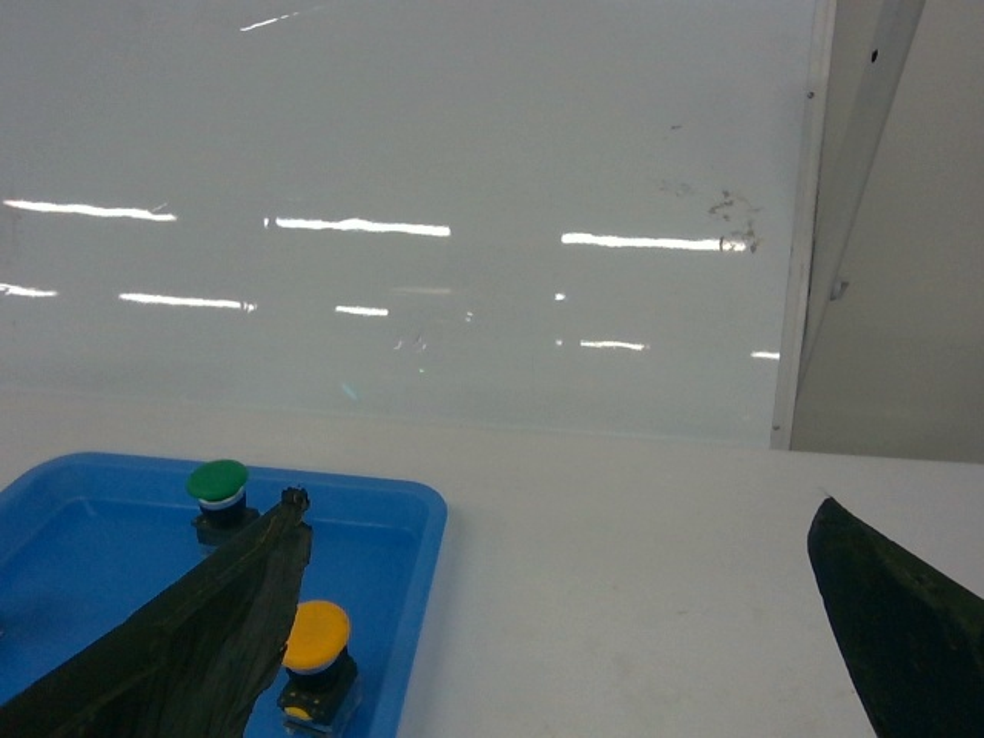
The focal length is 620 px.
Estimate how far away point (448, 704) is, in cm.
35.8
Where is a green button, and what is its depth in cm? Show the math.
Position in the image: (217, 480)
Opposite edges: (188, 481), (245, 481)
Apparent size = 245 - 188 = 57 px
Physical size ~ 3.7 cm
Distance = focal length * physical size / apparent size = 620 * 3.7 / 57 = 40.2 cm
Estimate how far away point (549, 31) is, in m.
0.567
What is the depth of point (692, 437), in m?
0.620
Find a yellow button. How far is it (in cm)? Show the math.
Position in the image: (319, 634)
Opposite edges: (309, 670), (329, 602)
Apparent size = sqrt((329 - 309)**2 + (670 - 602)**2) = 71 px
Physical size ~ 3.5 cm
Distance = focal length * physical size / apparent size = 620 * 3.5 / 71 = 30.6 cm
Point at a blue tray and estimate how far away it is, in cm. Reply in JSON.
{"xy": [97, 534], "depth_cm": 46.3}
